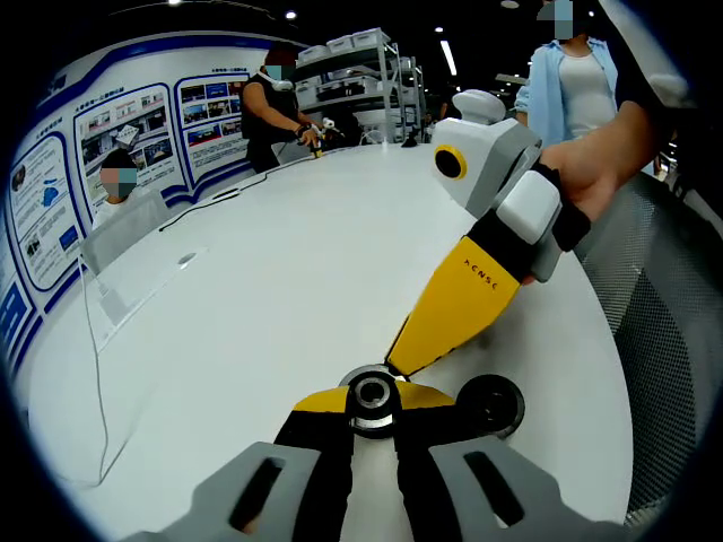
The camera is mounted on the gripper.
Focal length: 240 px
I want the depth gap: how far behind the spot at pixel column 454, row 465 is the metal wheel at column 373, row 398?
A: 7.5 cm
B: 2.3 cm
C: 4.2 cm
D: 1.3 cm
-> A
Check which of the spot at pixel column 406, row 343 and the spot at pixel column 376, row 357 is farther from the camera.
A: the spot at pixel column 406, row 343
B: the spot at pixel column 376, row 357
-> B
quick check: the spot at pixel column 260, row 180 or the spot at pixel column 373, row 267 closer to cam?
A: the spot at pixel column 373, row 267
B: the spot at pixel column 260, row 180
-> A
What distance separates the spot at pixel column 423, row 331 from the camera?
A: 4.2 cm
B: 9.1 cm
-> B
